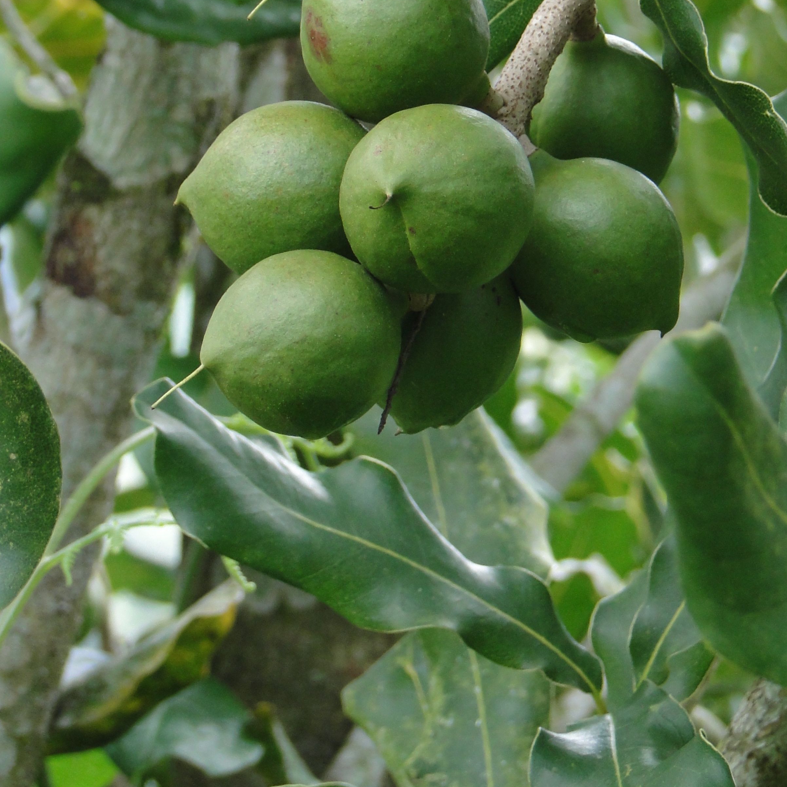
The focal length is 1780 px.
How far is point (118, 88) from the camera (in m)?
0.474
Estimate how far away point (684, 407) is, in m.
0.243
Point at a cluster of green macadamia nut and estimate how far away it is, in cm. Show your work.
Pixel: (427, 208)
Endpoints: (204, 338), (663, 74)
Span in pixels = sqrt((663 - 204)**2 + (338 - 74)**2) = 530 px
True span ~ 8.7 cm
Distance = focal length * true span / span in pixels = 1780 * 8.7 / 530 = 29.2 cm
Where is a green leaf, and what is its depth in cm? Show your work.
Pixel: (353, 543)
Endpoints: (137, 405), (597, 669)
Span in pixels = sqrt((597 - 137)**2 + (669 - 405)**2) = 530 px
True span ~ 10.4 cm
Distance = focal length * true span / span in pixels = 1780 * 10.4 / 530 = 34.9 cm
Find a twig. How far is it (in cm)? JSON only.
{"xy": [559, 23], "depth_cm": 30.7}
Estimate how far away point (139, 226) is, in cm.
46.9
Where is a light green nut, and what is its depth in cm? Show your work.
Pixel: (303, 341)
Endpoints: (202, 363), (400, 316)
Span in pixels = sqrt((400 - 202)**2 + (363 - 316)**2) = 204 px
True span ~ 3.2 cm
Distance = focal length * true span / span in pixels = 1780 * 3.2 / 204 = 27.9 cm
